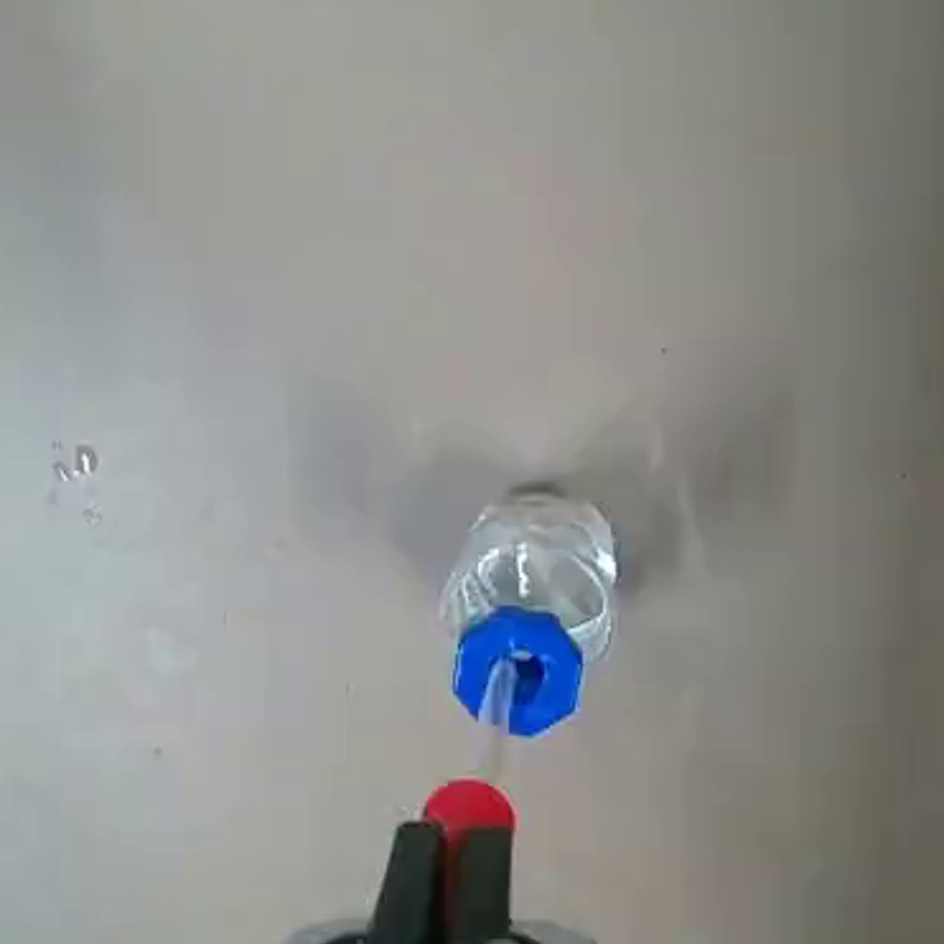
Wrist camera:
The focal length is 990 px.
Q: Where along the depth axis is the bottle, counting from the camera in mm? Format: JSON
A: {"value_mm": 281}
Q: Is the tool tip left of the bottle? Format: JSON
A: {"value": true}
Q: Teleop check: in the wrist view, should I jog up or down to line up with the bottle, and how far in mm? Format: JSON Use signs: + is down.
A: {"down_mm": -19}
